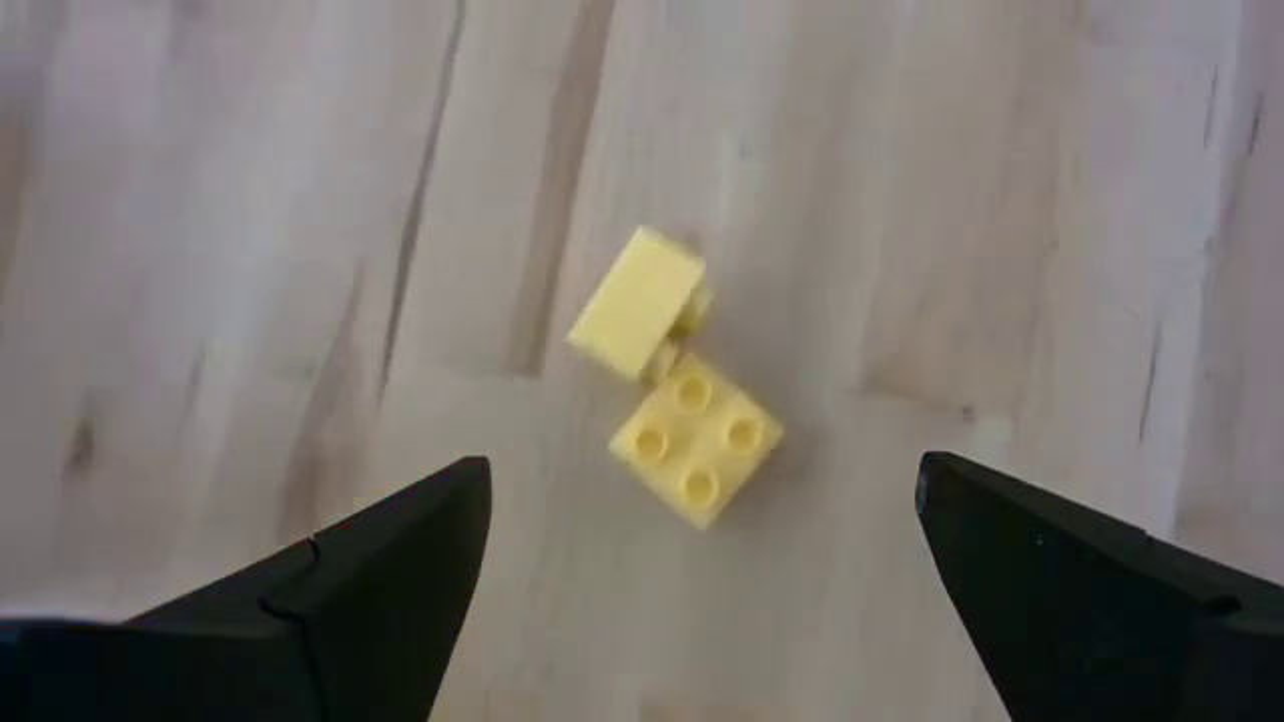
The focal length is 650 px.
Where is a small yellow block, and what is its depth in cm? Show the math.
Location: (697, 438)
Endpoints: (654, 489), (738, 390)
Span in pixels = sqrt((738 - 654)**2 + (489 - 390)**2) = 130 px
Actual span ~ 3.2 cm
Distance from the camera = focal length * actual span / span in pixels = 650 * 3.2 / 130 = 16.0 cm
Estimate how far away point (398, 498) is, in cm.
8.8
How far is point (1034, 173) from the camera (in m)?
0.182
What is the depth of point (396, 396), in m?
0.184
